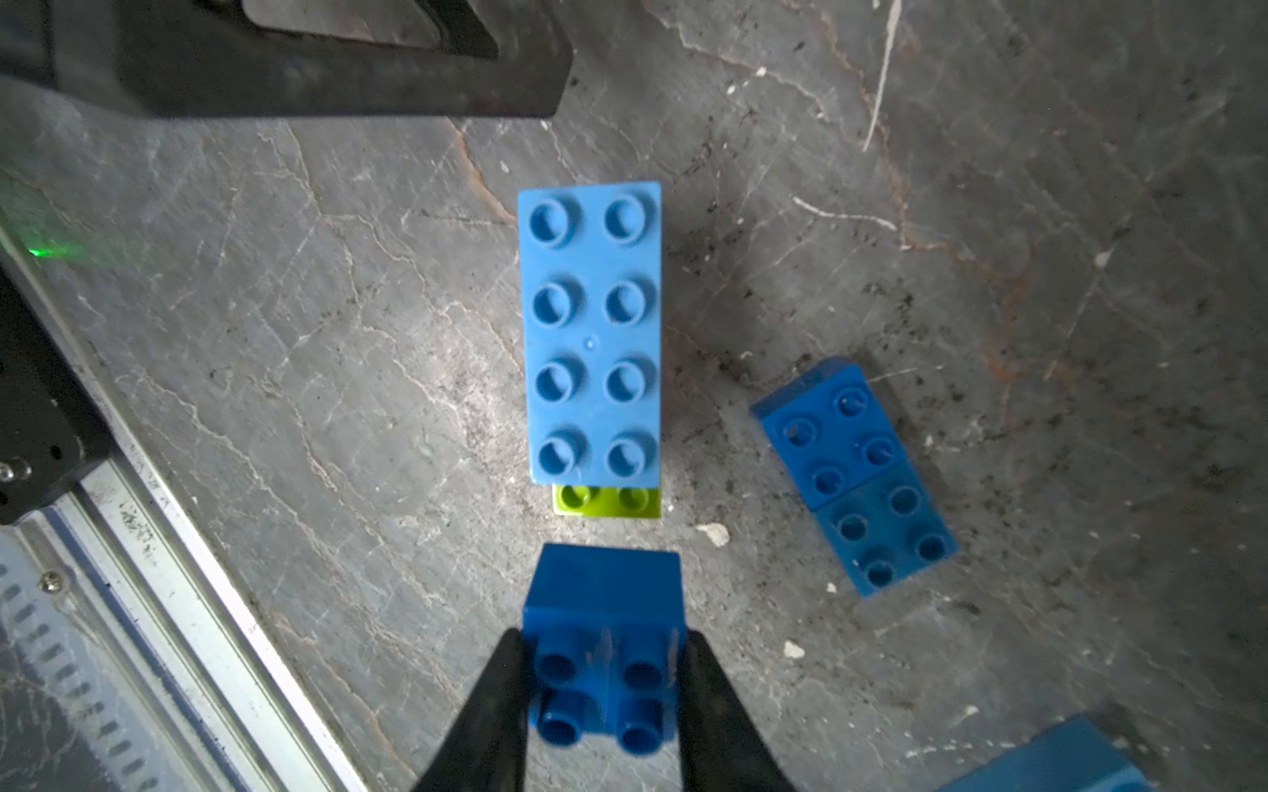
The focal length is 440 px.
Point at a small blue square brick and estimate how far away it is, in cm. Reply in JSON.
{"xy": [887, 532], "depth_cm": 13.6}
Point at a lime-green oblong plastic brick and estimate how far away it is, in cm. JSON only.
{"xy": [578, 501], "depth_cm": 12.2}
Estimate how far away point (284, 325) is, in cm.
17.4
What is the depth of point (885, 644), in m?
0.16
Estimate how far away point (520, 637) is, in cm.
8.9
